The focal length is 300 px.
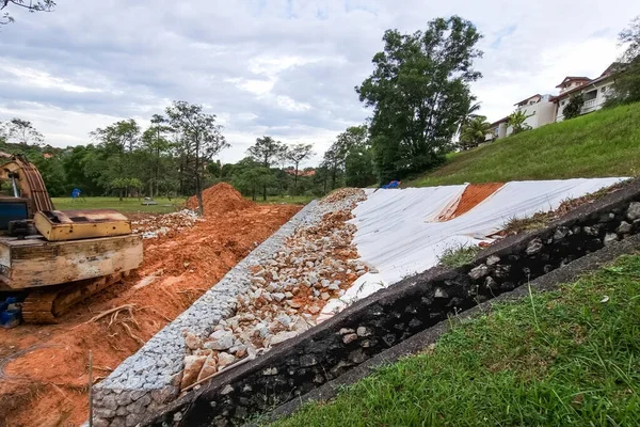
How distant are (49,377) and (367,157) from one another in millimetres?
29916

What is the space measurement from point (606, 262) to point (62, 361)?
5.78 metres

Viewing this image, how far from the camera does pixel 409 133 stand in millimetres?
20266

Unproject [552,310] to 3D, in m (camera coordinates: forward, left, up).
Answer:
(1.79, -1.37, -0.57)

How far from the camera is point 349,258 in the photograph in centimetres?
630

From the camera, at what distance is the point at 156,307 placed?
207 inches

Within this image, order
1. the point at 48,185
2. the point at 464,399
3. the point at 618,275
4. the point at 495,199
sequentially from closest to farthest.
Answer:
the point at 464,399 → the point at 618,275 → the point at 495,199 → the point at 48,185

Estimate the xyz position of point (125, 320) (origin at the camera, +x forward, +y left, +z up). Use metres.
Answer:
(4.79, 3.05, -1.68)

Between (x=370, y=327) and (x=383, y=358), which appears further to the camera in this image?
(x=370, y=327)

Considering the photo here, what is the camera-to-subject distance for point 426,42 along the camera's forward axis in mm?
20469

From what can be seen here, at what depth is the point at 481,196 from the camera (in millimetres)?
6781

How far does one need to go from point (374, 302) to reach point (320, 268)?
3350mm

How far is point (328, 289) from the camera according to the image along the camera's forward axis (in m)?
4.99

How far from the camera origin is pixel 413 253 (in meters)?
5.06

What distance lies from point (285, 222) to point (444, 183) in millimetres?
7449

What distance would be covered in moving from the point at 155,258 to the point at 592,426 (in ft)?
28.8

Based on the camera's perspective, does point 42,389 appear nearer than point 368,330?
No

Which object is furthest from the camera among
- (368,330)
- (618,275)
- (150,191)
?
(150,191)

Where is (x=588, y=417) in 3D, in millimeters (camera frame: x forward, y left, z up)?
(1187, -1044, -795)

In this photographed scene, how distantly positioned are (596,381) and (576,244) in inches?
63.8

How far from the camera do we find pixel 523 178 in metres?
6.94

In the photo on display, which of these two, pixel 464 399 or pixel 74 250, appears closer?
pixel 464 399

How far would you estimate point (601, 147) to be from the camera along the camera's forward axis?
309 inches
